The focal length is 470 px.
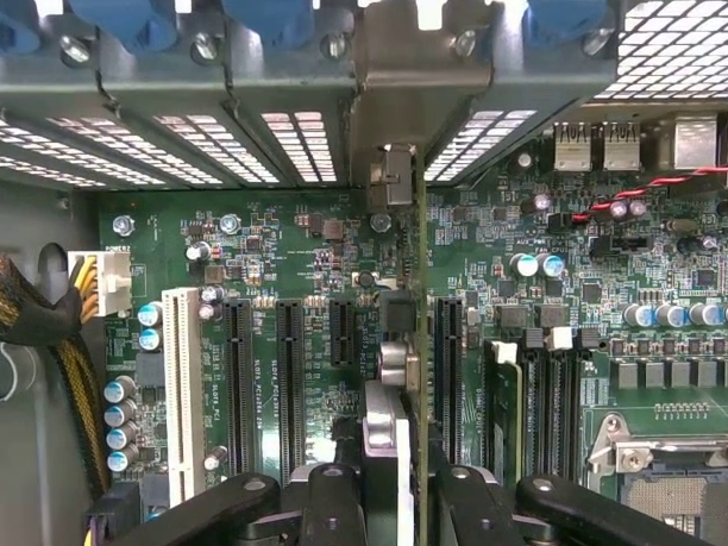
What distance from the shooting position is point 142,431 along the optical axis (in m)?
0.184

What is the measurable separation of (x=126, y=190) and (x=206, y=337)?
2.55 inches

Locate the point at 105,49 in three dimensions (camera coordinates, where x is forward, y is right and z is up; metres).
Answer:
(0.073, -0.041, 0.035)

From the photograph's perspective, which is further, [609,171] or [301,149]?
[609,171]

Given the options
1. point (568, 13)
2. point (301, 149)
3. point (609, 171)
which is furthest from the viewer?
point (609, 171)

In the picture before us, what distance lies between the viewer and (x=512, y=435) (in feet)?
0.528

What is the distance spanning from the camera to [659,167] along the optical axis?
0.541ft

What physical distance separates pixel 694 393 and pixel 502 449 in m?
0.085

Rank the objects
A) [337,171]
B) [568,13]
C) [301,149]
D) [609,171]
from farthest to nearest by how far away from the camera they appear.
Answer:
[609,171]
[337,171]
[301,149]
[568,13]

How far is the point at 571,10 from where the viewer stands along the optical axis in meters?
0.065

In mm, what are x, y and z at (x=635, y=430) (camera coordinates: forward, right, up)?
(188, 110, -64)

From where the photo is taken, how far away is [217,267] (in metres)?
0.183

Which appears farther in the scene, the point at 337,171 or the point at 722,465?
the point at 722,465

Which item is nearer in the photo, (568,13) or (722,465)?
(568,13)

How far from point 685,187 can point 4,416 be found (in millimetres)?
247

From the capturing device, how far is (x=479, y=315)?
0.186 m

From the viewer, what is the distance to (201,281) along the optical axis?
0.183 metres

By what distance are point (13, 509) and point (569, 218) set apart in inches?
8.27

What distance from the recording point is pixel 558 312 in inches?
7.16

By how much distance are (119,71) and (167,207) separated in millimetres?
115

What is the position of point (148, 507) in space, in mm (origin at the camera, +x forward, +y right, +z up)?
(183, -87, -94)

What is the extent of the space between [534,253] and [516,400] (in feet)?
0.197

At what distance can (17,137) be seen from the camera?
3.97 inches
